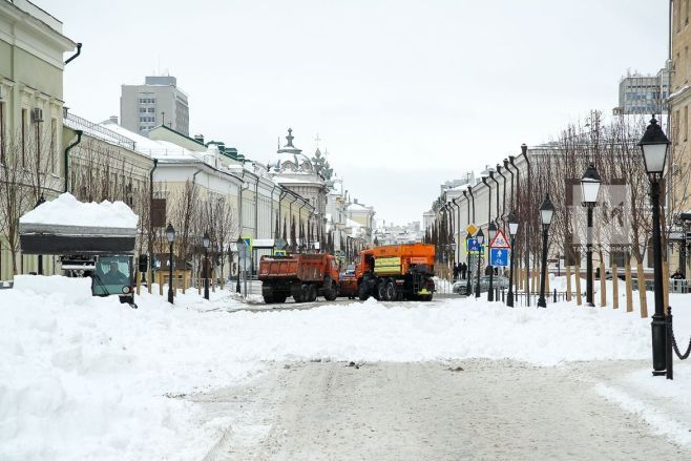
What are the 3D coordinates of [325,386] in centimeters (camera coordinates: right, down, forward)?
(-31, 238, 1518)

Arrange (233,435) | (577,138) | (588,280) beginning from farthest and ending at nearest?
(577,138) > (588,280) > (233,435)

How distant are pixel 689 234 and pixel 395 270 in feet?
46.0

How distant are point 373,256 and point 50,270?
16.5 m

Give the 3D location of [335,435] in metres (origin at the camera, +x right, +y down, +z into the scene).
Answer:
(-0.11, 2.20, 10.74)

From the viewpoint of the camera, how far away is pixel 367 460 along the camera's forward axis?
931 centimetres

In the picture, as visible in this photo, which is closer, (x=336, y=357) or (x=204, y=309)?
(x=336, y=357)

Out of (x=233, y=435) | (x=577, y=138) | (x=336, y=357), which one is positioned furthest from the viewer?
(x=577, y=138)

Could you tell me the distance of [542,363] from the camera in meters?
18.4

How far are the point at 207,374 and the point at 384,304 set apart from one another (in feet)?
93.3

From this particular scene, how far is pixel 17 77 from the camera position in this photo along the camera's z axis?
42.3m

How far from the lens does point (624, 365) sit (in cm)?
1711

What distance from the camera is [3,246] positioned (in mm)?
39875

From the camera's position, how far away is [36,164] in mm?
40125

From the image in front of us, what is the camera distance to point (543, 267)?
31219 mm

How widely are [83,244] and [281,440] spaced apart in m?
23.2

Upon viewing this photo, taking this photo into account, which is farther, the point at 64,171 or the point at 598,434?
the point at 64,171

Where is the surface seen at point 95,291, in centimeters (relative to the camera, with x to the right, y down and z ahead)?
(-821, 200, 3278)

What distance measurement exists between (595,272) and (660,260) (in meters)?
40.3

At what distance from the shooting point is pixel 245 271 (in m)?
52.7

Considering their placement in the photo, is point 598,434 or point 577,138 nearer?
point 598,434

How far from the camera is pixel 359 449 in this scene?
9859mm

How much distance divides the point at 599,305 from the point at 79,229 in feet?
57.5
